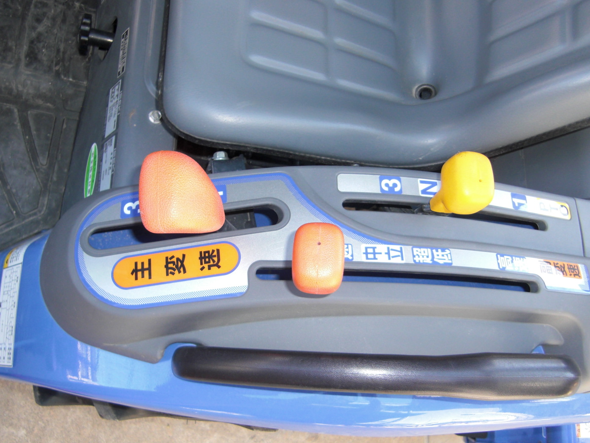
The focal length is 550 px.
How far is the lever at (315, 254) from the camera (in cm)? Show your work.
Opposite edges: (318, 222), (318, 294)
Physical span ≈ 6.1 cm
Span in pixels = 294 − 222 = 72 px
Depth = focal length × physical span ÷ span in pixels = 550 × 6.1 ÷ 72 = 46.6 cm
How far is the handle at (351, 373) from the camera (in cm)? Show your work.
Opposite edges: (174, 367), (580, 378)
Physical span ≈ 38.0 cm
Span in pixels = √((580 − 174)² + (378 − 367)²) = 406 px
Depth = focal length × physical span ÷ span in pixels = 550 × 38.0 ÷ 406 = 51.5 cm
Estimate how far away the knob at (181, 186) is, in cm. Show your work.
Opposite edges: (138, 203), (223, 203)
Physical span ≈ 7.0 cm
Span in pixels = 223 − 138 = 85 px
Depth = focal length × physical span ÷ span in pixels = 550 × 7.0 ÷ 85 = 45.3 cm
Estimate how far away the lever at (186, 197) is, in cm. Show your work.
Opposite edges: (139, 203), (222, 203)
Physical span ≈ 7.0 cm
Span in pixels = 222 − 139 = 83 px
Depth = focal length × physical span ÷ span in pixels = 550 × 7.0 ÷ 83 = 46.4 cm
